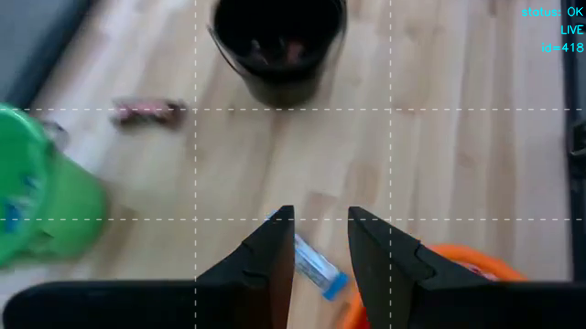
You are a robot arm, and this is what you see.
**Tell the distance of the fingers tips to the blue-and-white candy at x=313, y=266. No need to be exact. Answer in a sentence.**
The blue-and-white candy at x=313, y=266 is 25 cm away.

